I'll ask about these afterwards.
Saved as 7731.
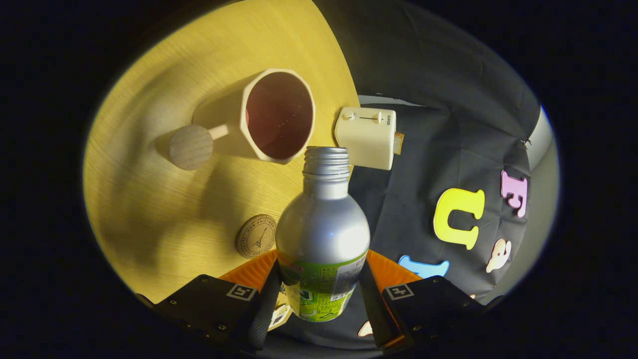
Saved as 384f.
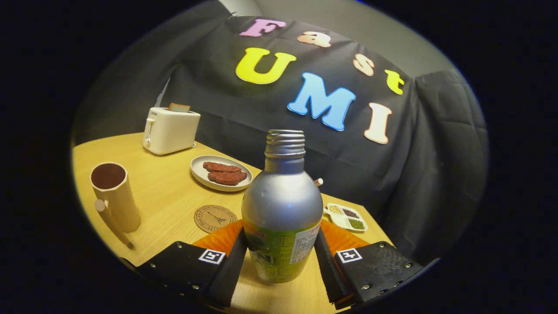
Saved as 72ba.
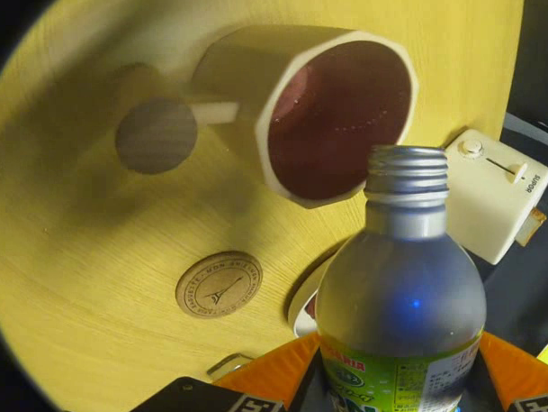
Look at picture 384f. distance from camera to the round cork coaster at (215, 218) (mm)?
196 millimetres.
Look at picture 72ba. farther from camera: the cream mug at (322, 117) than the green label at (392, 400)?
Yes.
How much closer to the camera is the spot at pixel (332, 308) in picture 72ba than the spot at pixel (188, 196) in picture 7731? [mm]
27 millimetres.
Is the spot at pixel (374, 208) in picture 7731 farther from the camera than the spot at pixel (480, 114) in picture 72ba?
Yes.
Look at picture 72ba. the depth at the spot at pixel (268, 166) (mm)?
93 millimetres.
